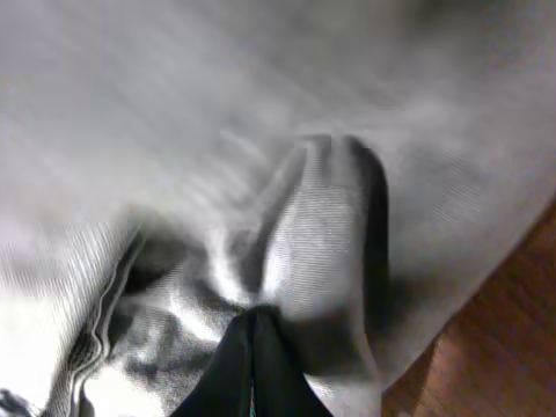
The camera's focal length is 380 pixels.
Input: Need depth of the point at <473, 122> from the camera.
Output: 8 cm.
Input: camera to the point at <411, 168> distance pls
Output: 9 cm.
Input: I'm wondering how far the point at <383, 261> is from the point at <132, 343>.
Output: 7 cm.
